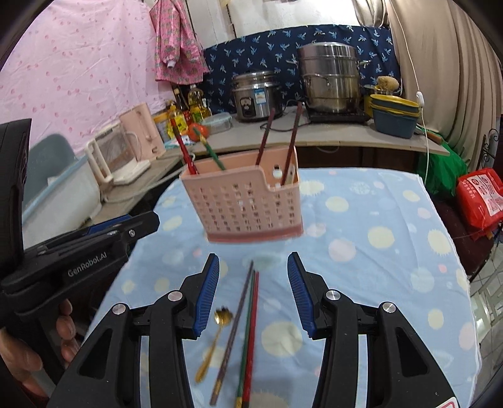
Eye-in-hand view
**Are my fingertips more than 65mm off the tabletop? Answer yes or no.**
yes

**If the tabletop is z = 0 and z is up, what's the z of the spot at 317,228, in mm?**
0mm

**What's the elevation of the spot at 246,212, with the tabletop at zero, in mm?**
66mm

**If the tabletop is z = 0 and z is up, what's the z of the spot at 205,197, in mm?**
101mm

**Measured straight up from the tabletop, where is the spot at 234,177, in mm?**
133mm

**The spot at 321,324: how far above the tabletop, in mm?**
180mm

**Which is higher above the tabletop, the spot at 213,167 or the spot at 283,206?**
the spot at 213,167

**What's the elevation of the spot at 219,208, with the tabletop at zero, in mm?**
78mm

